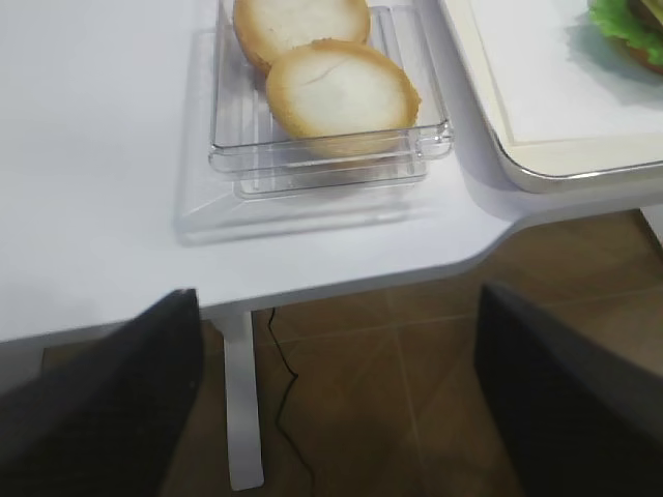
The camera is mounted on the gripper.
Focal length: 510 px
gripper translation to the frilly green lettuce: 0.200 m to the right, 0.068 m up, 0.270 m forward
